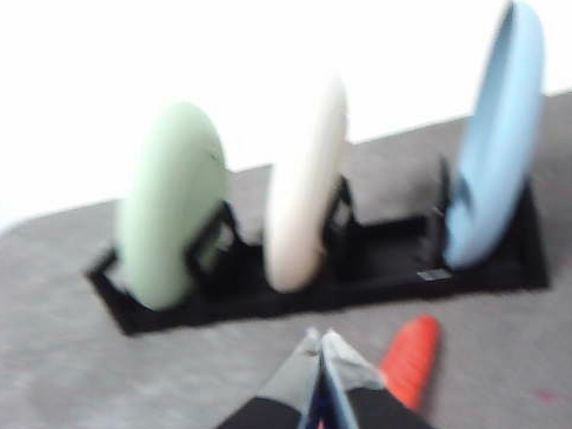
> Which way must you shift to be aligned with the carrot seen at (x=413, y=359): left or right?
right
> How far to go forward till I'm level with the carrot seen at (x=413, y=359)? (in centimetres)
roughly 18.4 cm
